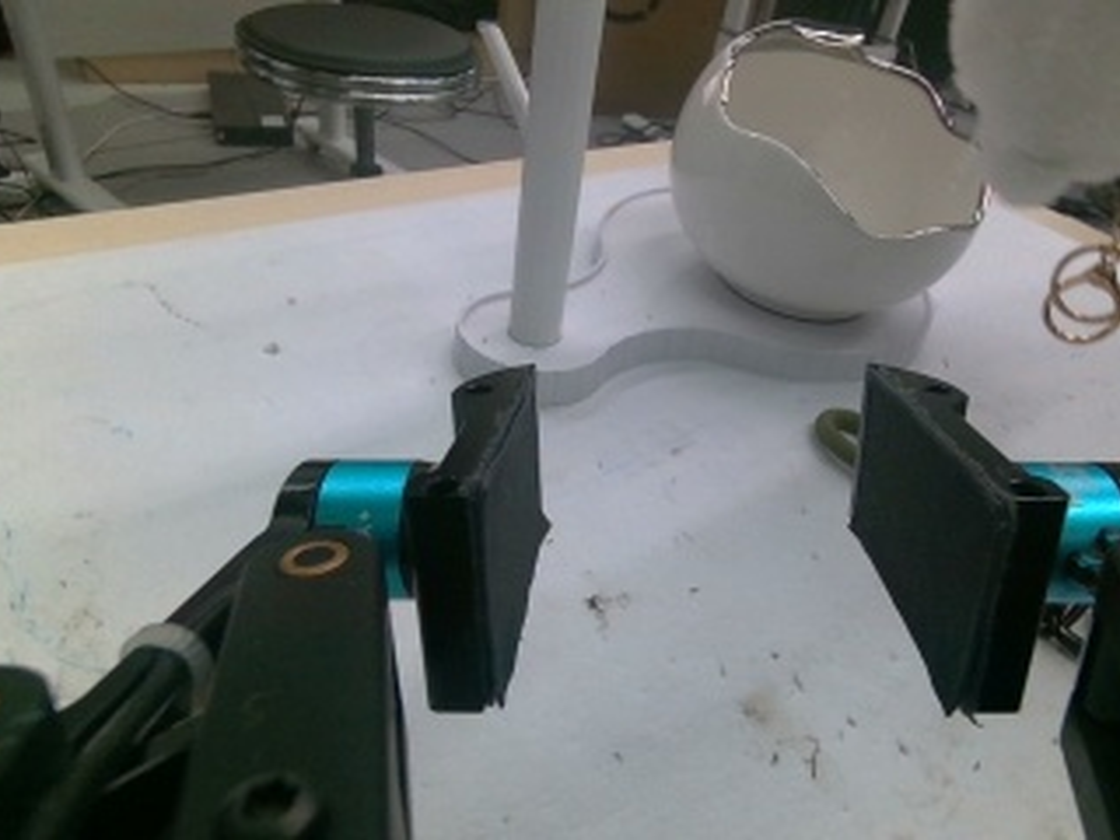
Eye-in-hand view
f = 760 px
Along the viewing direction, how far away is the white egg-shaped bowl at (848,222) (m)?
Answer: 0.277 m.
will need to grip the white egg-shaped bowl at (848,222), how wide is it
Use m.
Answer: 0.125 m.
